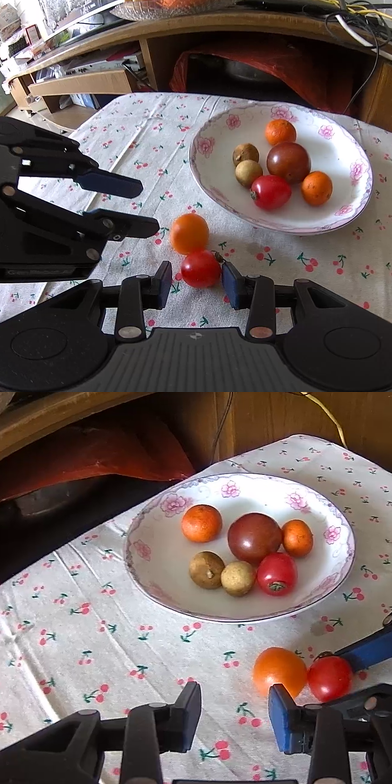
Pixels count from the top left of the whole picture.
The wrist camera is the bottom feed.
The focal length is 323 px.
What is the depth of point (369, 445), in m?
0.489
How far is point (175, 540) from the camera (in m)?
0.270
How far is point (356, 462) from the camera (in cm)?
36.7
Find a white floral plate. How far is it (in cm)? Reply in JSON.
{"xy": [336, 575], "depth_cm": 21.5}
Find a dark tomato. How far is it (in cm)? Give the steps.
Pixel: (255, 537)
Endpoints: (232, 553), (276, 521)
Size in pixels = sqrt((276 - 232)^2 + (553 - 521)^2) = 54 px
Actual size ≈ 4.1 cm
Distance from the camera = focal length * actual size / size in pixels = 323 * 4.1 / 54 = 24.5 cm
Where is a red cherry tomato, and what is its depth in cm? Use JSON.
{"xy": [329, 678], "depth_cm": 17.6}
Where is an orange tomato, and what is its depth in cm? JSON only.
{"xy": [278, 670], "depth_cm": 18.0}
